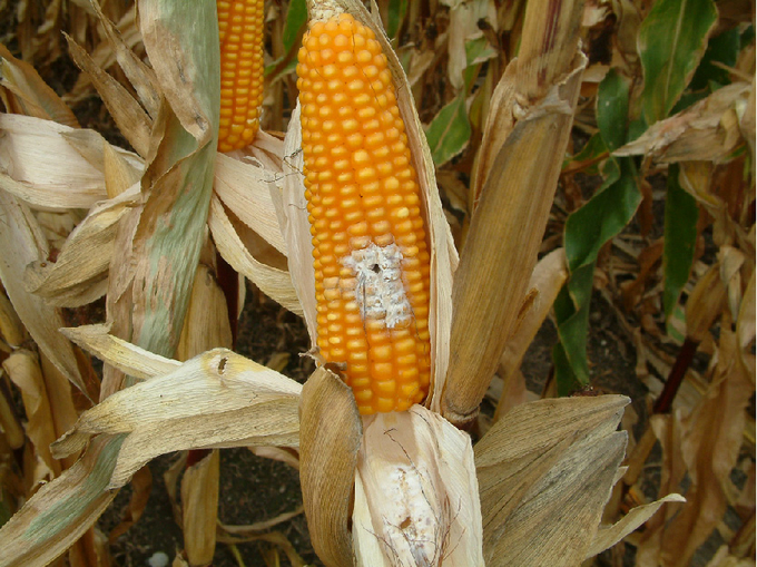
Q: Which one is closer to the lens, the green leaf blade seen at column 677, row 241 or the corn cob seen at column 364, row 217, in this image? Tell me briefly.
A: It looks like the corn cob is nearer.
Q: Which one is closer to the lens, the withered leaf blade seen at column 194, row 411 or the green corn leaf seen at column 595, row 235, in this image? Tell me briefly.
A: It looks like the withered leaf blade is nearer.
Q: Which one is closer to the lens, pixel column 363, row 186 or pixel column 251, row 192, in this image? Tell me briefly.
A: It looks like pixel column 363, row 186 is nearer.
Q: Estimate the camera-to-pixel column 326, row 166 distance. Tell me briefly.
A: Maybe 37.8 cm.
